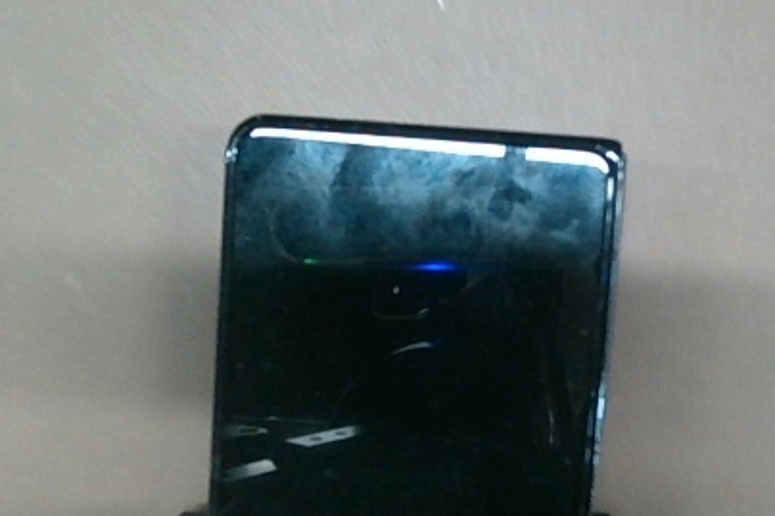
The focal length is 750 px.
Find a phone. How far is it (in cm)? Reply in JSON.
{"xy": [417, 281], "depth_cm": 12.8}
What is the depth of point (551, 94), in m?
0.144
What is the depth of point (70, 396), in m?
0.148
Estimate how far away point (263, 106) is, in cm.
14.3
